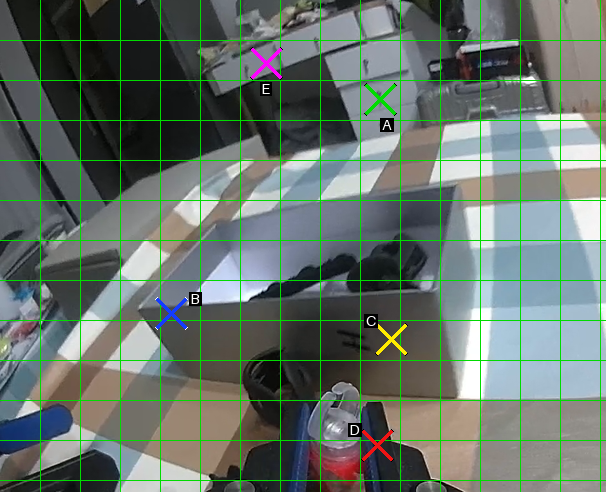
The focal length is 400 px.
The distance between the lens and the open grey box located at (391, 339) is 0.158 meters.
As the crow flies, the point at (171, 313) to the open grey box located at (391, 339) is 0.126 meters.
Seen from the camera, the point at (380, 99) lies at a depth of 1.637 meters.
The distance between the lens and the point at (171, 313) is 0.216 meters.
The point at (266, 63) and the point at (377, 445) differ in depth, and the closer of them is the point at (377, 445).
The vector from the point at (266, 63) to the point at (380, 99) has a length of 0.546 meters.
